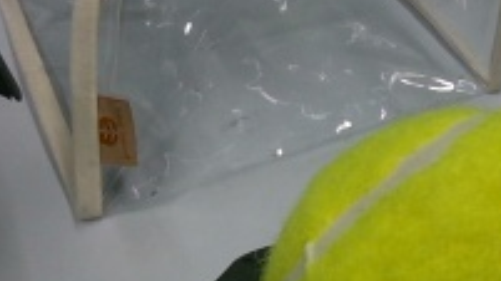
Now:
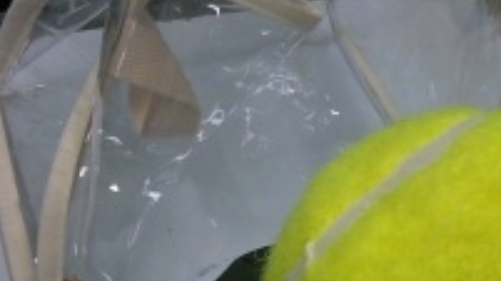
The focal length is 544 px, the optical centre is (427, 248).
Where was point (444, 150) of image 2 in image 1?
moved
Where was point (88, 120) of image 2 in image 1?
out of view
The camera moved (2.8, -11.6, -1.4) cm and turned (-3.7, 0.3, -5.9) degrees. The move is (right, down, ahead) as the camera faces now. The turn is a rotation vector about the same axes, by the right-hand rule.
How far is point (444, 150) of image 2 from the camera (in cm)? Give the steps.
Match in image 1: it moved, so can't triangulate
Depth ≈ 6.8 cm
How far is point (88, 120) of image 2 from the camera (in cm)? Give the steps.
Match in image 1: out of view, so can't triangulate
Depth ≈ 23.2 cm
